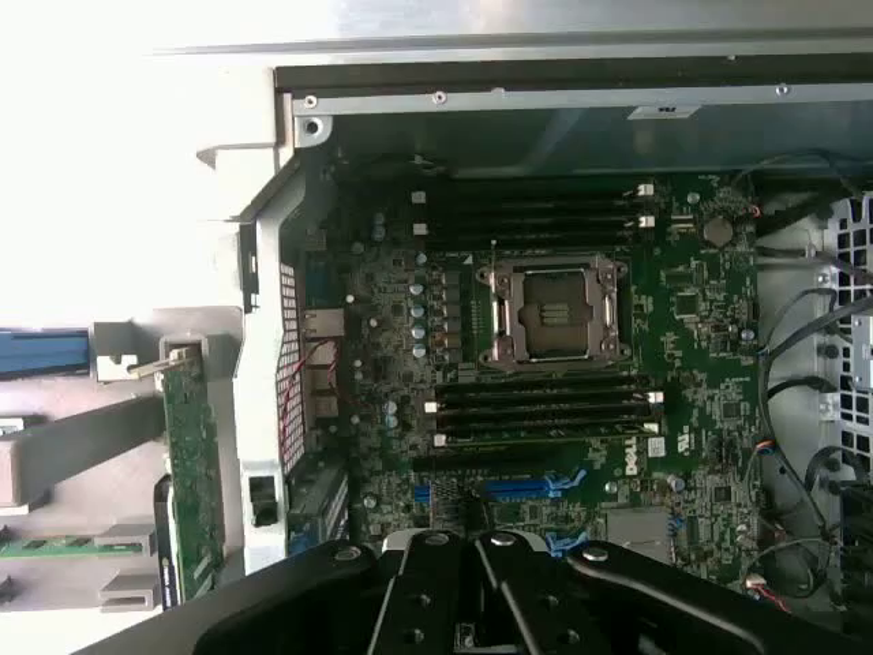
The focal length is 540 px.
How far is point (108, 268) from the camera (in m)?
0.373
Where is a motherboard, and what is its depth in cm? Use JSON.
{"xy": [532, 348], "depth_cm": 35.9}
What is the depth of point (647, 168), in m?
0.349
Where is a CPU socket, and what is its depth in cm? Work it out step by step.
Location: (553, 303)
Opposite edges: (492, 315), (617, 311)
Span in pixels = √((617 - 492)² + (315 - 311)²) = 125 px
Real span ≈ 8.3 cm
Distance from the camera = focal length × real span / span in pixels = 540 × 8.3 / 125 = 35.9 cm
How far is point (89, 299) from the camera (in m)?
0.372
